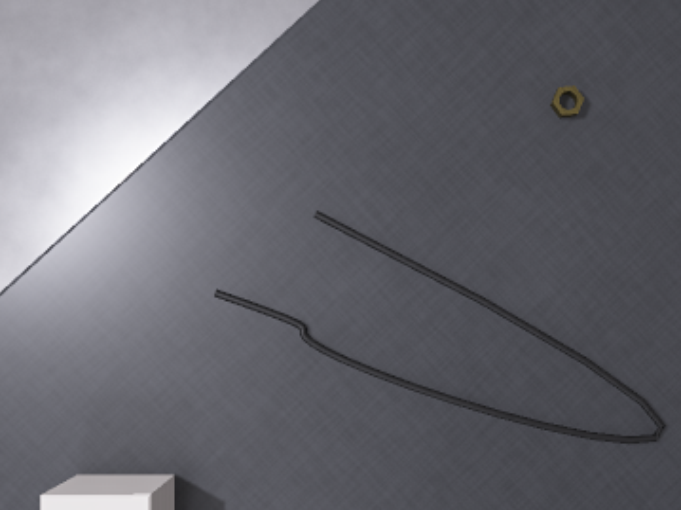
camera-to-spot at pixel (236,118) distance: 409 mm
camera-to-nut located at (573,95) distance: 397 mm
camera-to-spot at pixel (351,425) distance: 398 mm
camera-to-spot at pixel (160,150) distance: 410 mm
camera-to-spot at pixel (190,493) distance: 400 mm
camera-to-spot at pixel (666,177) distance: 397 mm
